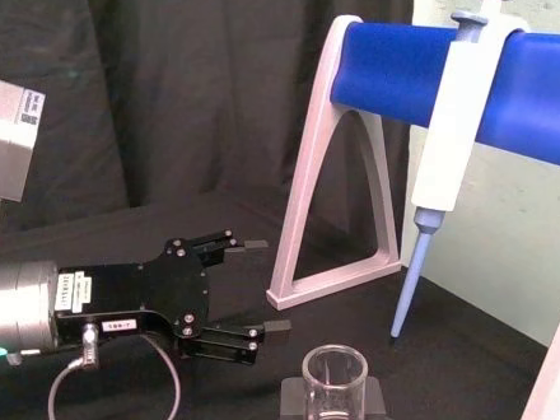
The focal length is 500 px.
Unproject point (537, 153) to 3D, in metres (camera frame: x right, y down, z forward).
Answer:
(0.149, -0.033, 0.287)

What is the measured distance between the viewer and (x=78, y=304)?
31.4cm

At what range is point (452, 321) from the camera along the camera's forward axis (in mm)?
482

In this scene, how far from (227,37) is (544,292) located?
2.022 feet

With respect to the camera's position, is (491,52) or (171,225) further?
(171,225)

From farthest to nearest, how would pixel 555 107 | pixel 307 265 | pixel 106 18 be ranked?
pixel 106 18, pixel 307 265, pixel 555 107

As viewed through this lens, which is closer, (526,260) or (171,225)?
(171,225)

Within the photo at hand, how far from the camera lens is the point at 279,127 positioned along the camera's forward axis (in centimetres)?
82.1

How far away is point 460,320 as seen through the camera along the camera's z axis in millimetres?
483

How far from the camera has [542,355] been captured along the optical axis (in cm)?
43.2

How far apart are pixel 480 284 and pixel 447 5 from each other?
466mm

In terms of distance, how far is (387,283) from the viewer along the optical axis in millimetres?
552

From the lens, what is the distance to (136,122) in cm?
73.3

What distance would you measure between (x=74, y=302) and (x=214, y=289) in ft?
0.767

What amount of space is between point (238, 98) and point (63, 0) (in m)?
0.268

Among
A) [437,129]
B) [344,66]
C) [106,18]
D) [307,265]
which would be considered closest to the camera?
[437,129]

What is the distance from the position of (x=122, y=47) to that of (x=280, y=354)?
474mm

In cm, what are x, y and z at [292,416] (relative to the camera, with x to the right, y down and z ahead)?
(0.4, 6.0, 14.2)

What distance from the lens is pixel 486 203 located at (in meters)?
0.818

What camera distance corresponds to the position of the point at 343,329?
1.568 ft

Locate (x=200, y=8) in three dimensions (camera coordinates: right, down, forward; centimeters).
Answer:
(-10.9, -27.8, 70.8)

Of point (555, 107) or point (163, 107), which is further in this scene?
point (163, 107)

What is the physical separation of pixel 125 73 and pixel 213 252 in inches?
16.68
